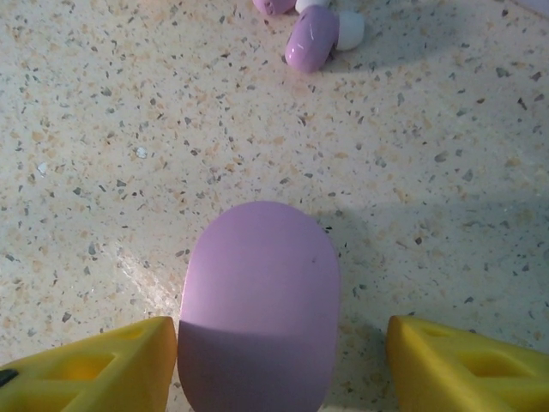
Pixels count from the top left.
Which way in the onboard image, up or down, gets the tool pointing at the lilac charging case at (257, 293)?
Up

